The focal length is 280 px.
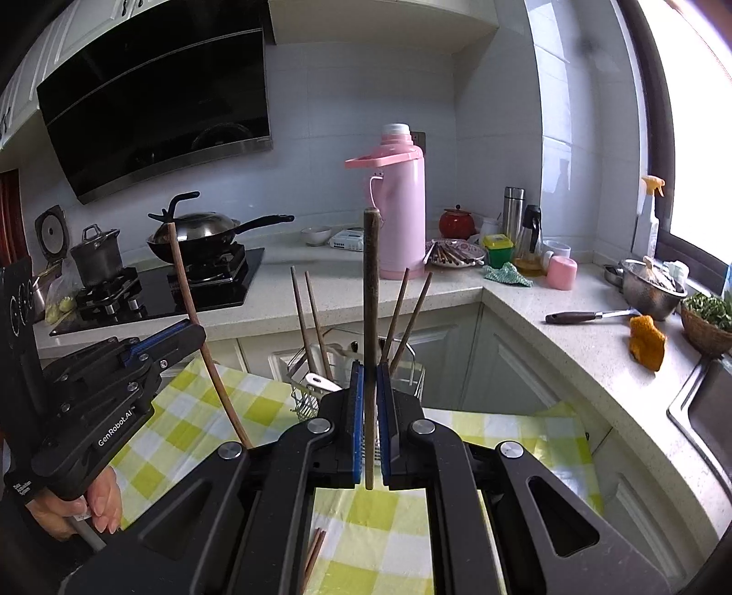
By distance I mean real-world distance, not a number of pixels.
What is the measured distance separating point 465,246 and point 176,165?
3.395 feet

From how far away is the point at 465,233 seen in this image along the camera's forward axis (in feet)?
3.20

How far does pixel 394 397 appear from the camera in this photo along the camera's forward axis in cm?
9.5

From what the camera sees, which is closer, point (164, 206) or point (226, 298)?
point (226, 298)

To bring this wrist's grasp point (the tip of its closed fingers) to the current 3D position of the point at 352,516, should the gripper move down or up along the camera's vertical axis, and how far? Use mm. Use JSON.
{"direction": "down", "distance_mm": 233}

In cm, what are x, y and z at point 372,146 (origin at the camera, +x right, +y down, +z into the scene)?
(1.6, -60.5, 97.9)

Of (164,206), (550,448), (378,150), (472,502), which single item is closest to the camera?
(472,502)

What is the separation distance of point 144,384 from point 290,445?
10.3 centimetres

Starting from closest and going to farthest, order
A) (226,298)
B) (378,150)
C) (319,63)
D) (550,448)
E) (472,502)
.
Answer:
(472,502) → (550,448) → (378,150) → (226,298) → (319,63)

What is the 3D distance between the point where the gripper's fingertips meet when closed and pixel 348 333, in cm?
50.7

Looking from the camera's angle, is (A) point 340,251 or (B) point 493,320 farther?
(A) point 340,251

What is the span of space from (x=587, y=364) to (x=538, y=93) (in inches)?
28.08

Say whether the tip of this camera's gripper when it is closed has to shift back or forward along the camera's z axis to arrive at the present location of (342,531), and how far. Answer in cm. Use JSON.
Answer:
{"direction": "forward", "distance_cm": 13.1}

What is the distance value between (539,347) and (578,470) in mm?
246

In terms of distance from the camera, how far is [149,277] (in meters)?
0.82

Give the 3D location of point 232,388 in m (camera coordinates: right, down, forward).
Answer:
(-0.266, 0.170, 0.491)

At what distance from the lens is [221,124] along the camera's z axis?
0.70m

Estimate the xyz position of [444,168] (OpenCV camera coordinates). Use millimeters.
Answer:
(325, -567, 1075)

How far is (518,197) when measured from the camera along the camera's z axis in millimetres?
685

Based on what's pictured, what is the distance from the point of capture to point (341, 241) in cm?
92.6

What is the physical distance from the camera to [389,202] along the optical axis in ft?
1.97

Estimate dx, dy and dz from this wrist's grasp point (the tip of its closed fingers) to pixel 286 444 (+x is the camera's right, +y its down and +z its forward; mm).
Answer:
(-23, 2, -61)

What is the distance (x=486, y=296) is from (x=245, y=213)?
908mm

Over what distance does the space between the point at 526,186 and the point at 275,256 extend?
833 millimetres

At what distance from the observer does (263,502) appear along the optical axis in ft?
0.15

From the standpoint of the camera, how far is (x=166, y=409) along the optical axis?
0.42 meters

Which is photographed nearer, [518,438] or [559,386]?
[518,438]
